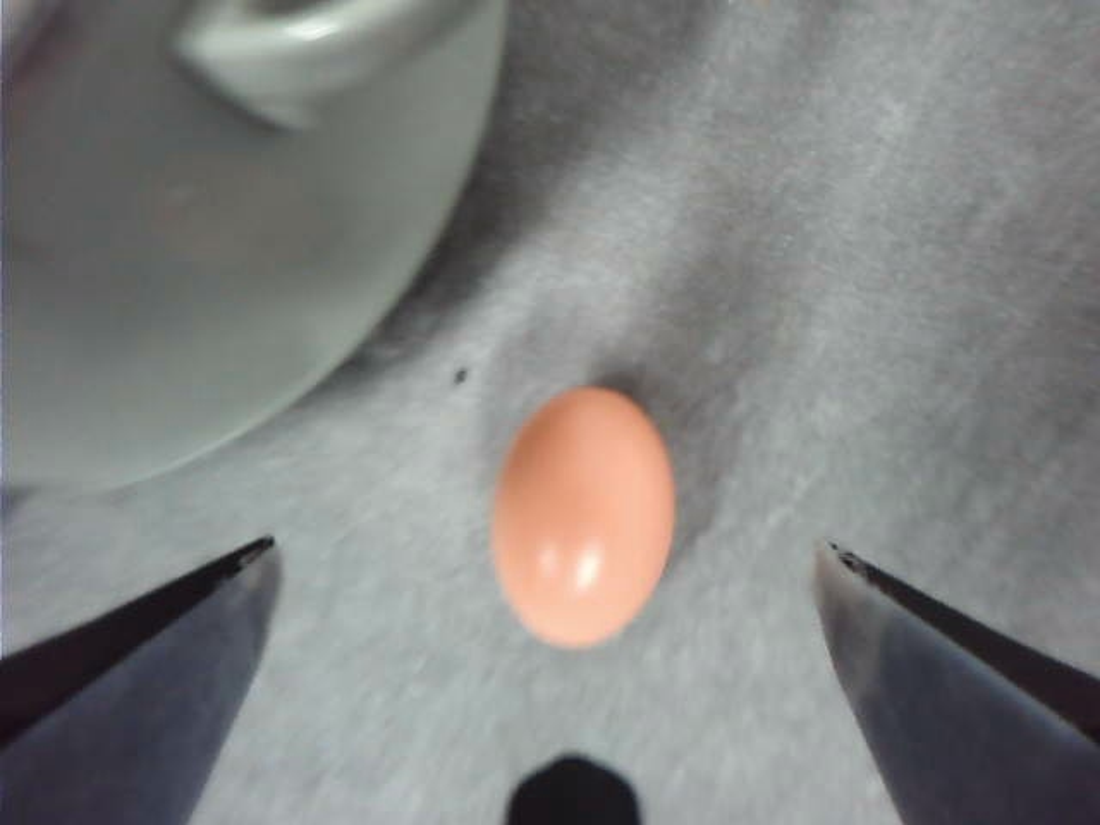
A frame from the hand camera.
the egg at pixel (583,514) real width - 4.2 centimetres.
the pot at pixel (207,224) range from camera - 12.1 centimetres.
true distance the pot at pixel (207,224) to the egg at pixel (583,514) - 9.3 centimetres.
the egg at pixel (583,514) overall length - 6.0 centimetres.
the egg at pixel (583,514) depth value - 16.9 centimetres.
